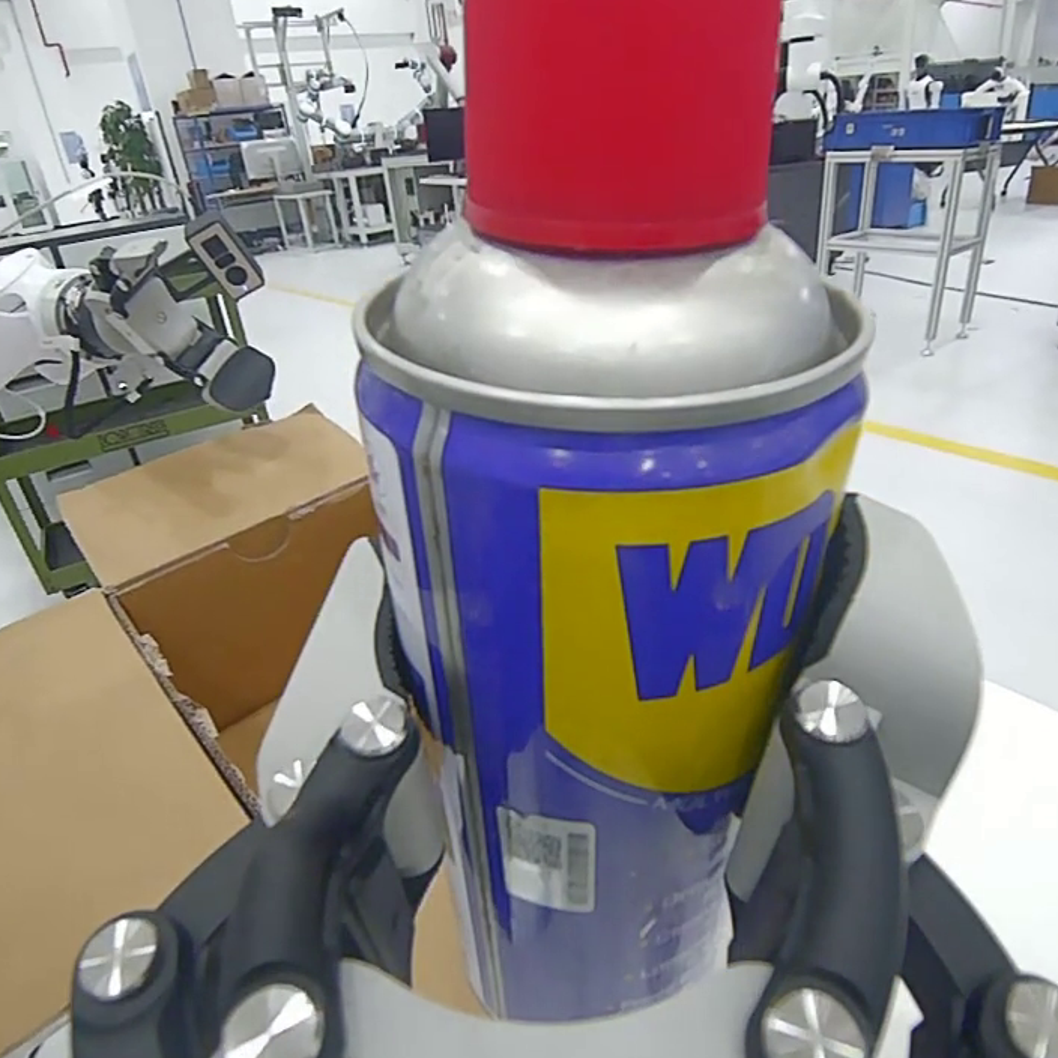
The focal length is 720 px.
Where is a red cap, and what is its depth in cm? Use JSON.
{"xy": [622, 44], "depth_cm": 6.1}
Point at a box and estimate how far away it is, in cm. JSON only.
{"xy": [89, 743], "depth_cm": 35.4}
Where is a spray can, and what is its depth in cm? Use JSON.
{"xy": [616, 391], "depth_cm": 6.9}
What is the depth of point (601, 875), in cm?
10.0
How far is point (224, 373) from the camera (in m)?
0.567
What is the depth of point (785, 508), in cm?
7.6
